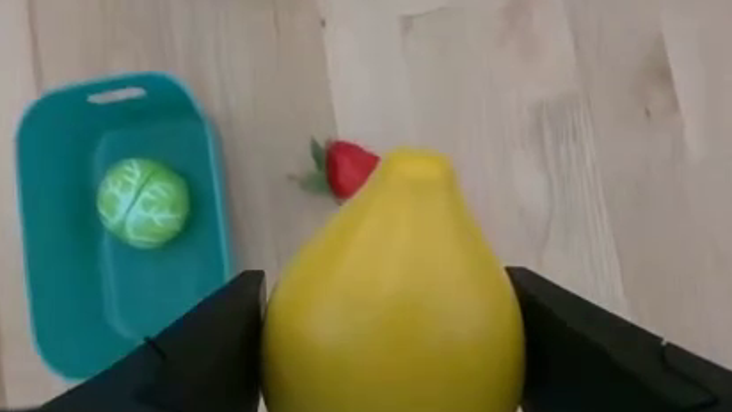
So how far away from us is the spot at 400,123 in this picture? 33.9 cm
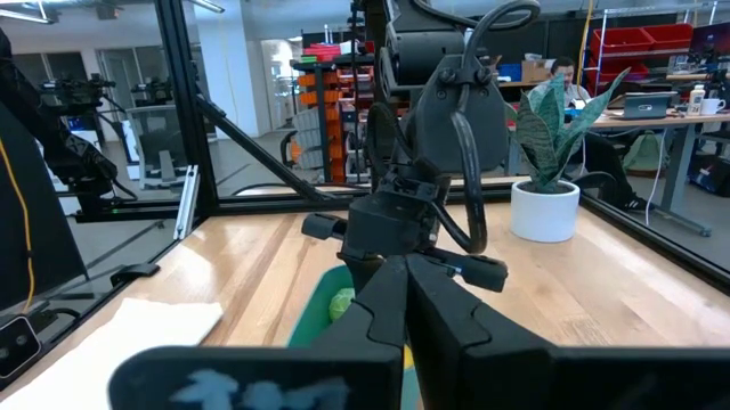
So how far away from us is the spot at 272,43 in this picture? 461.9 cm
